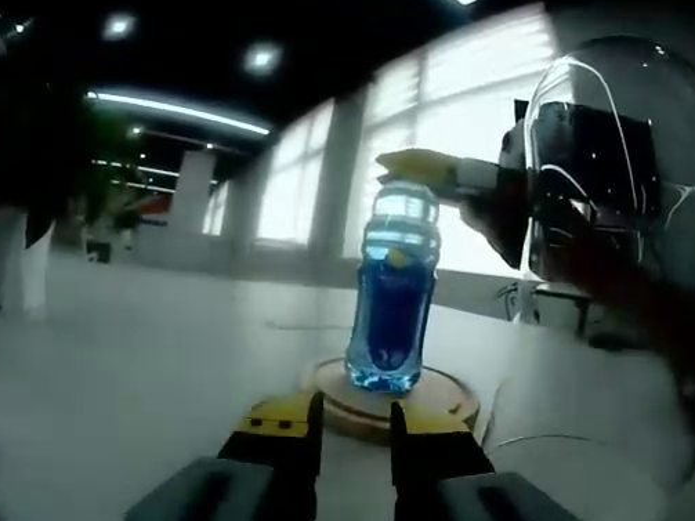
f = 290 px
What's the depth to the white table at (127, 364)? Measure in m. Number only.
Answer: 0.215
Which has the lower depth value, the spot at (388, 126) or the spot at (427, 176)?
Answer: spot at (427, 176)
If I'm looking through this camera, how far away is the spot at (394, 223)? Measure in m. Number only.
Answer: 0.227
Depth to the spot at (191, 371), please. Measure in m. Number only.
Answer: 0.247
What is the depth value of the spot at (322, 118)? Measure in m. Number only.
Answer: 3.240
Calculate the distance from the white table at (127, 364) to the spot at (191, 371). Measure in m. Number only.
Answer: 0.071
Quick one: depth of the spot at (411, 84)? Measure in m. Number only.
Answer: 2.108
